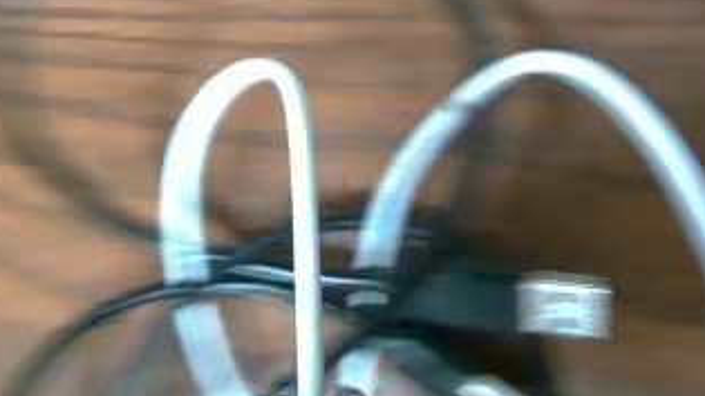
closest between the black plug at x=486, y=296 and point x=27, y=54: black plug at x=486, y=296
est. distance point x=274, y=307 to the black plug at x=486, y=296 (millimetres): 49
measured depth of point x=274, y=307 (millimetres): 170
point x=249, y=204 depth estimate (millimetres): 175
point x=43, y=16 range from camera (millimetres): 201
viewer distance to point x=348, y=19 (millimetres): 177
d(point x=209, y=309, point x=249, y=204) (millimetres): 27
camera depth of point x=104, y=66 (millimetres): 193
